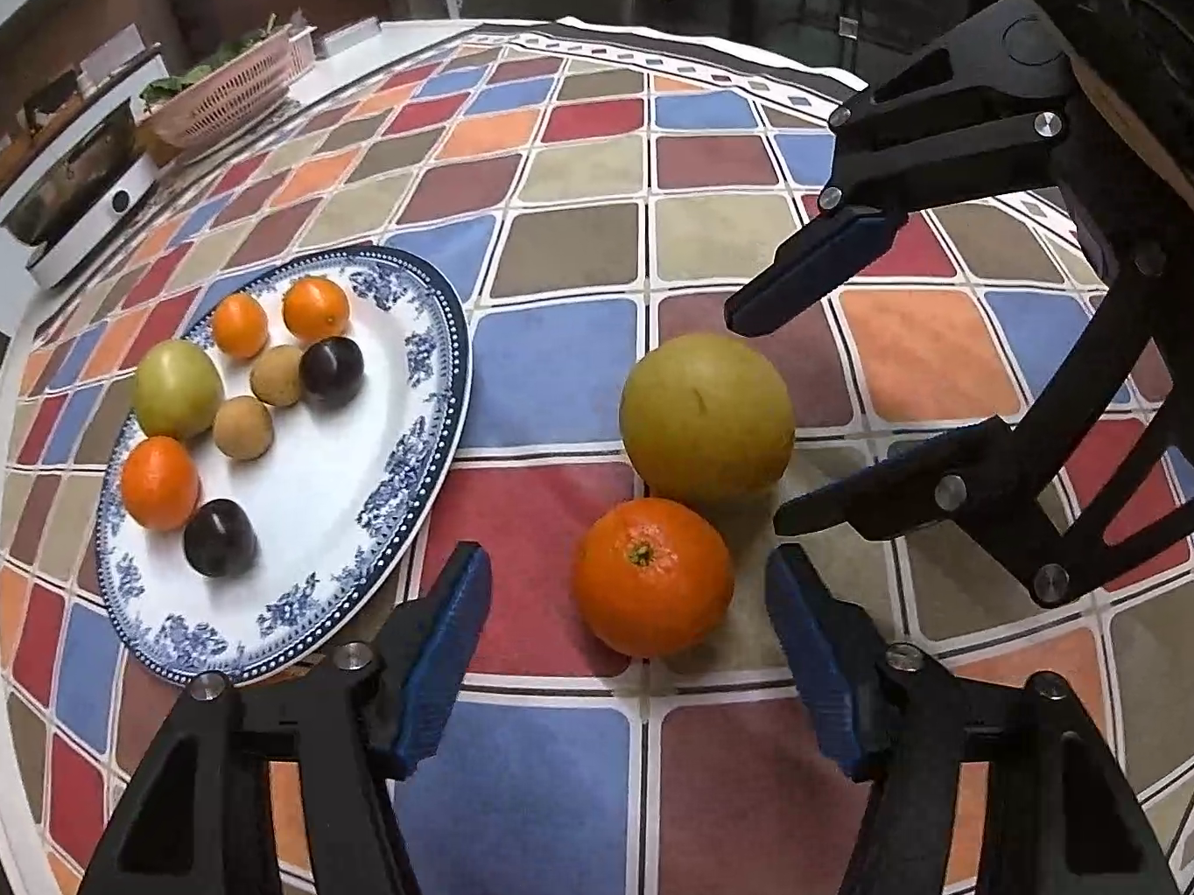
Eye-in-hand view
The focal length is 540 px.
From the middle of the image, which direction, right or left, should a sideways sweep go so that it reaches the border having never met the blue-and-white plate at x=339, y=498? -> right
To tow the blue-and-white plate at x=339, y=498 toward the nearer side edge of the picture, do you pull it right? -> no
